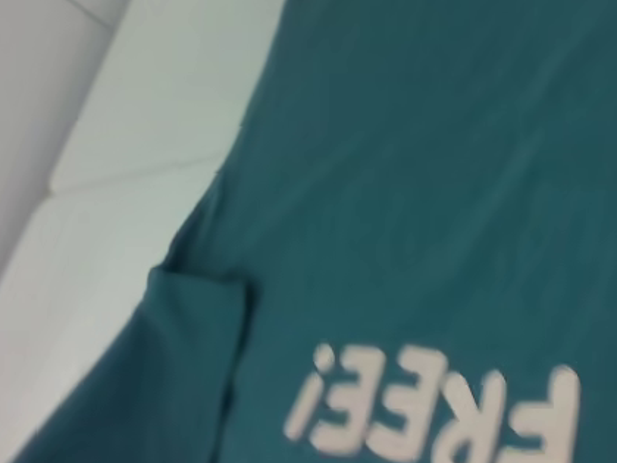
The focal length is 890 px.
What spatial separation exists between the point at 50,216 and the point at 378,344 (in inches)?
20.30

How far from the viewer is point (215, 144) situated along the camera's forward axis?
0.696 m

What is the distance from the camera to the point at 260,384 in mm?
513

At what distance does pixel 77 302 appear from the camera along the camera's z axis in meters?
0.745

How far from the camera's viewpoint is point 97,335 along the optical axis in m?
0.690

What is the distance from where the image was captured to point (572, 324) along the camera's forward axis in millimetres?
373

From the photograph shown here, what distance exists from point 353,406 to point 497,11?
24.2cm

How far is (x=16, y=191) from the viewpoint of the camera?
961mm

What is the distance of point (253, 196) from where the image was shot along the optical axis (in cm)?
61.5

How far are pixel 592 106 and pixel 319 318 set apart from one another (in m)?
0.189

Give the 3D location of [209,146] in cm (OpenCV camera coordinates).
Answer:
(-7.7, -6.7, 70.3)

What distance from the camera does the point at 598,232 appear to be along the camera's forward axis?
38.4 centimetres

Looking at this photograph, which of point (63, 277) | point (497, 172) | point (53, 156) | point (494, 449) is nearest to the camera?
point (494, 449)

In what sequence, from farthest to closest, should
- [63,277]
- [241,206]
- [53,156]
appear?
[53,156], [63,277], [241,206]

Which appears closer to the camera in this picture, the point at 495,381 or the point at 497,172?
the point at 495,381

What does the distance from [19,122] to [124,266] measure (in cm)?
32.6

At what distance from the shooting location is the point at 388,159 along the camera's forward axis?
1.714ft

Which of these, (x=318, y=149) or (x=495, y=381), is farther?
(x=318, y=149)

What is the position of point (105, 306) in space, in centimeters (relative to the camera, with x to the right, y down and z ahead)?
(-15.6, 5.7, 70.4)

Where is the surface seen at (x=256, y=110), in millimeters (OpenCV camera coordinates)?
(-39, -90, 669)

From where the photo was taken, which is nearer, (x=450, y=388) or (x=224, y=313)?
(x=450, y=388)

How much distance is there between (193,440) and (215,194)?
0.189m

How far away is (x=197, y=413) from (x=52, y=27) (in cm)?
59.0
